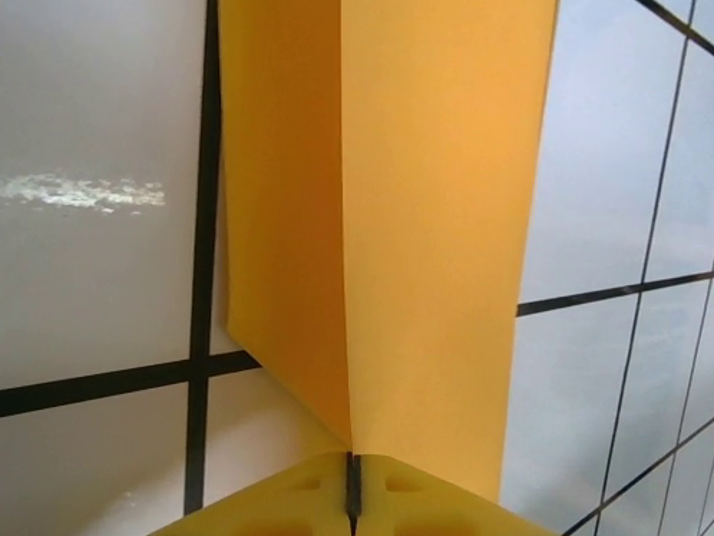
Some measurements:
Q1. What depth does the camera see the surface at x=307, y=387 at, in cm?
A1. 9cm

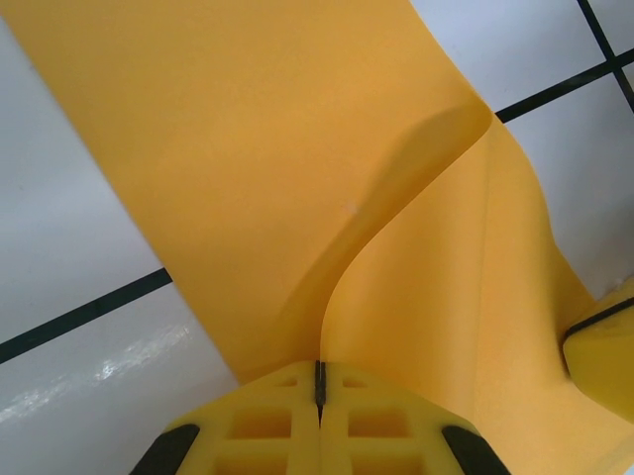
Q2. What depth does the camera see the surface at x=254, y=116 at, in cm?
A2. 10cm

